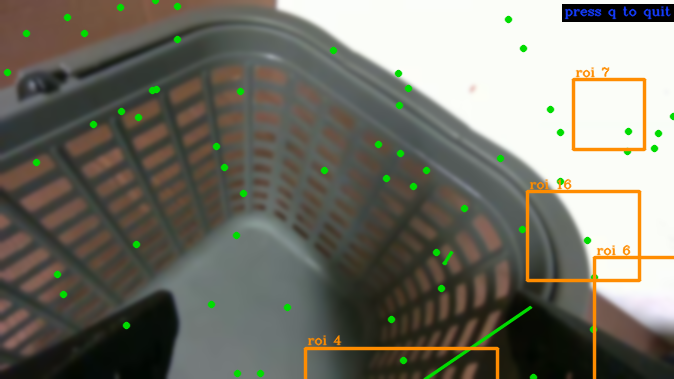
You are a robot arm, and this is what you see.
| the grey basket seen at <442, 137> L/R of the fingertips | right |
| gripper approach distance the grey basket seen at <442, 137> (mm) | 116 |
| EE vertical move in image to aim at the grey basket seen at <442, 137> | up |
